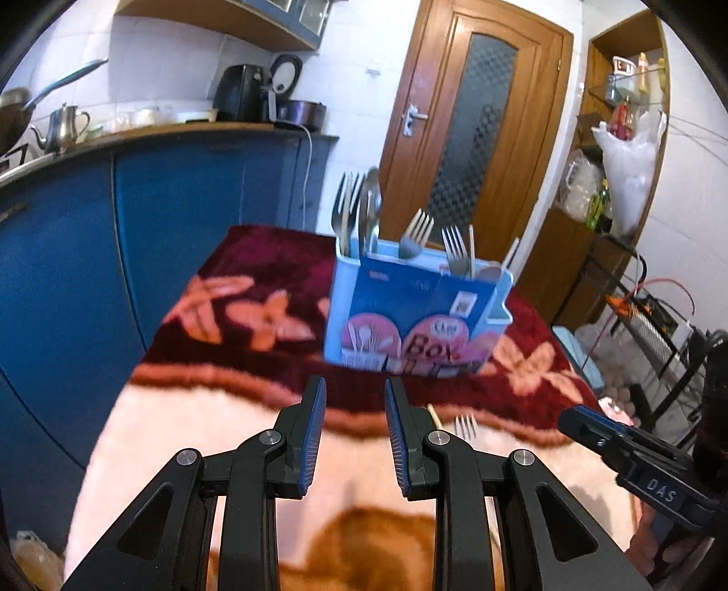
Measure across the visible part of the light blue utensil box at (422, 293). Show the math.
True size ≈ 12.9 cm
Endpoints: (413, 373), (428, 248)
Size in pixels = sqrt((428 - 413)^2 + (373 - 248)^2) = 126 px
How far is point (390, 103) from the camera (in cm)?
117.1
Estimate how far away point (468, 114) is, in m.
1.086
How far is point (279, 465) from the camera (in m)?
0.070
